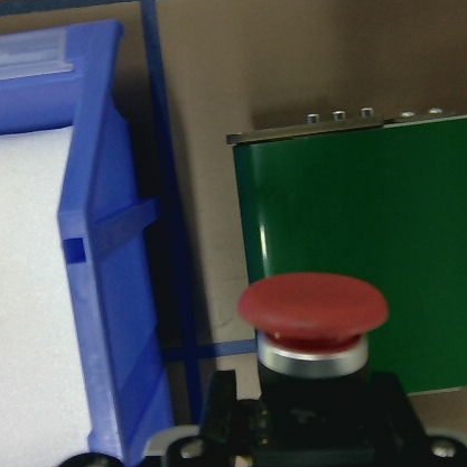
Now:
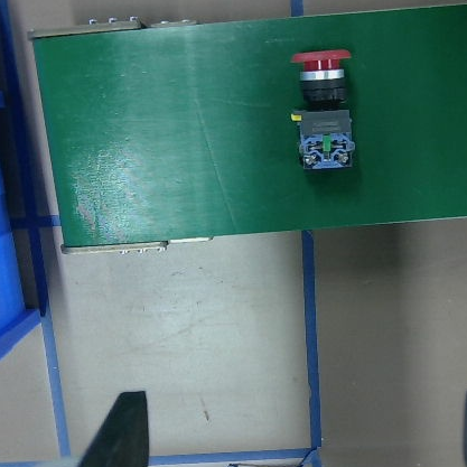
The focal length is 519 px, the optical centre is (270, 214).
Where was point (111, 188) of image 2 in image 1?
hidden
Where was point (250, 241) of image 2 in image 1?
hidden
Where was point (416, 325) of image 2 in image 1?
out of view
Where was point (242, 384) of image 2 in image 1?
out of view
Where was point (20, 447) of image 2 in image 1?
out of view
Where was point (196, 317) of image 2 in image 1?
hidden
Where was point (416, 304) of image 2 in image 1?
out of view
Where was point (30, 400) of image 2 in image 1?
out of view
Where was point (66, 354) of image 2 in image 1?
out of view
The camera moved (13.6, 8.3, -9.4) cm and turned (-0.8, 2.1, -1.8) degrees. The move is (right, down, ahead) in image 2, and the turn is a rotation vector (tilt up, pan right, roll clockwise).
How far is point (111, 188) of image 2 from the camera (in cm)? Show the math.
In image 1: hidden, so can't triangulate
Depth by eye: about 37.9 cm
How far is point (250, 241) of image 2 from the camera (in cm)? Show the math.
In image 1: hidden, so can't triangulate
Depth by eye: about 45.6 cm
